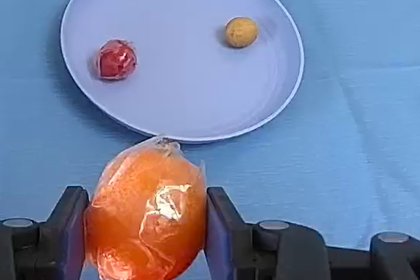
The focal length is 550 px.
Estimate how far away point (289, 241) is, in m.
0.098
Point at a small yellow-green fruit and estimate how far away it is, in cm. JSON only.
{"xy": [240, 31], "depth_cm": 45.9}
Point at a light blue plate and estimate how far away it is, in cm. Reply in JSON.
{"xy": [237, 91], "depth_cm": 43.8}
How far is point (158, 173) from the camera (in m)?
0.139
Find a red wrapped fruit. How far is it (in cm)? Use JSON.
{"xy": [118, 60], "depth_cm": 42.4}
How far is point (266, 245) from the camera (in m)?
0.104
